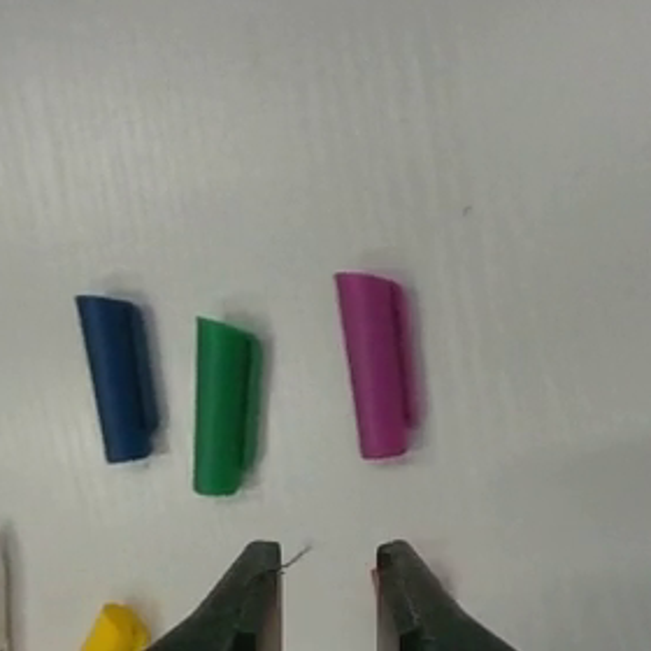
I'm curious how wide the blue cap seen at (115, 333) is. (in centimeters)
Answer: 1.5 centimeters.
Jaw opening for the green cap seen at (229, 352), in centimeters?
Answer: 1.6 centimeters.
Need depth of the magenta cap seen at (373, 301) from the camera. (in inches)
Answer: 7.9 inches.
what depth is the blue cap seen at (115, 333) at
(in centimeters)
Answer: 22.1 centimeters.
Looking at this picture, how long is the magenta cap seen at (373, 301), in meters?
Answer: 0.040 meters.
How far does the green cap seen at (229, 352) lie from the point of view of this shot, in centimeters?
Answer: 21.2 centimeters.
